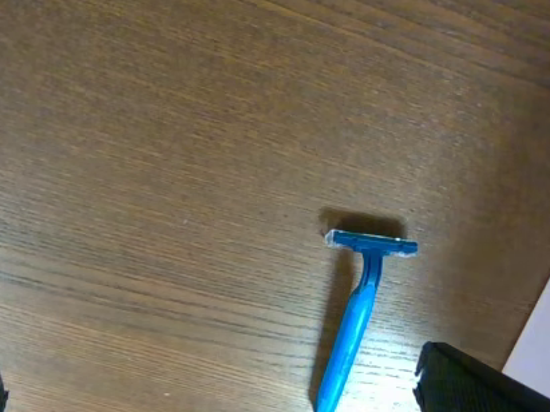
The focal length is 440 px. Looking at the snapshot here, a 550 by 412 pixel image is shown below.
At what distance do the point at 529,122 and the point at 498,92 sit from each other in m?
0.021

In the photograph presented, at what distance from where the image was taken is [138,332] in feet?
0.747

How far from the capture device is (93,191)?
0.202 m

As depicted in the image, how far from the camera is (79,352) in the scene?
0.227m

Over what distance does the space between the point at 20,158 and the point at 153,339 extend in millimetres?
116

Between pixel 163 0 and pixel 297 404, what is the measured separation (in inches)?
8.79

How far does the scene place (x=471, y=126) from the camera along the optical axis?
0.214 m

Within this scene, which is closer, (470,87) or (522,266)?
(470,87)

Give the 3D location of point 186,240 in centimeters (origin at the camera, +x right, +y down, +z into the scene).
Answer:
(-4.5, 1.7, 21.5)

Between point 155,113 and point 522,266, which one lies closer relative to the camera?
point 155,113

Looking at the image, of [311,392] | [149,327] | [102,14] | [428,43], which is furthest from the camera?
[311,392]

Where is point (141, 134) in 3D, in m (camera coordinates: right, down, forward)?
(-0.063, -0.033, 0.197)

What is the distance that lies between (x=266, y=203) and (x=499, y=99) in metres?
0.115

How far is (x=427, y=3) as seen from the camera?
0.196 m

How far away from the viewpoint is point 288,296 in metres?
0.231

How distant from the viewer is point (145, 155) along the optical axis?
0.201 m

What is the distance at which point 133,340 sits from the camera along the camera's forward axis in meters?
0.229

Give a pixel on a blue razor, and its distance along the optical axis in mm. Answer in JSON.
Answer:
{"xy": [359, 313], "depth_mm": 219}
